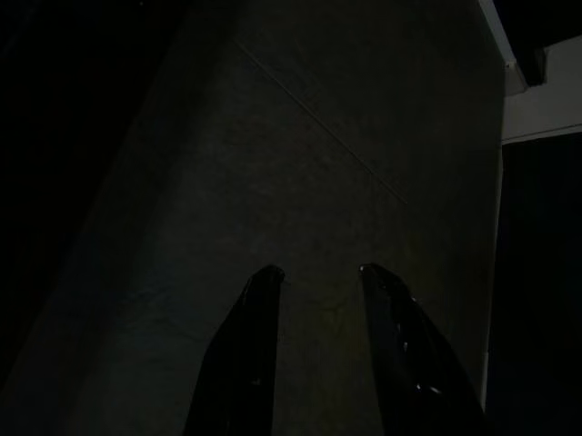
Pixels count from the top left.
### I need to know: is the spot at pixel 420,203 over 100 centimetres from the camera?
Nope

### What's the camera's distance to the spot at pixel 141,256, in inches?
I'd say 9.3 inches.

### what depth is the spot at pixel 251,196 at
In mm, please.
Depth: 303 millimetres.

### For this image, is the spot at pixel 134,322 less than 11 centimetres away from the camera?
Nope

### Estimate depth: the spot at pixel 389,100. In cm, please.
It's about 47.8 centimetres away.

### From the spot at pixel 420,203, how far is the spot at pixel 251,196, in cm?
Best guess: 30.9 centimetres.

